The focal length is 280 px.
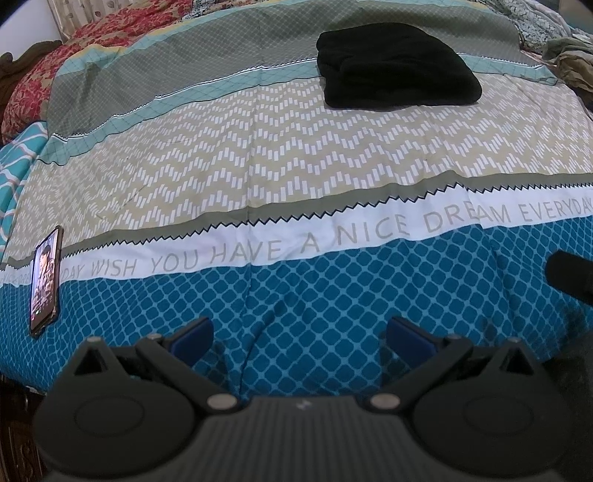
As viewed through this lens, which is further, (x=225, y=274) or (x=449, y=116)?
(x=449, y=116)

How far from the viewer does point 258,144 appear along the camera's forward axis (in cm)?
29.8

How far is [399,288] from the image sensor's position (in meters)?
0.179

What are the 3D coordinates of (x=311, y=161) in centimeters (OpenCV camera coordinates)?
(0.7, -9.5, 27.0)

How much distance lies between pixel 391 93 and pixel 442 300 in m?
0.259

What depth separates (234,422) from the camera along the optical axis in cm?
5.4

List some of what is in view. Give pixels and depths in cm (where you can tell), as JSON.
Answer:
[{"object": "bedspread", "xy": [334, 297], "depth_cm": 18.7}, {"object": "phone", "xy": [46, 282]}]

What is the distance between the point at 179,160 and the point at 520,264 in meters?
0.374

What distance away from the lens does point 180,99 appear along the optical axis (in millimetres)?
408

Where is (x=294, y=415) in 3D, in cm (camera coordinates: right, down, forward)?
(-0.2, 3.8, 5.8)

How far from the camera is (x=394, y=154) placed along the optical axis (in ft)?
0.840

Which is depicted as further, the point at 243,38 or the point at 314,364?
the point at 243,38

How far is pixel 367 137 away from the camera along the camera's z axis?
0.898ft

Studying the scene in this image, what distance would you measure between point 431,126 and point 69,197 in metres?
0.542

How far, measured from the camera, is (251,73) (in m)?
0.416

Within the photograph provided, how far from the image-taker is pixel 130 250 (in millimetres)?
239

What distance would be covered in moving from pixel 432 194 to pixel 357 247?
8.5 cm

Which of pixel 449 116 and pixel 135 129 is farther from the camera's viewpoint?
pixel 135 129
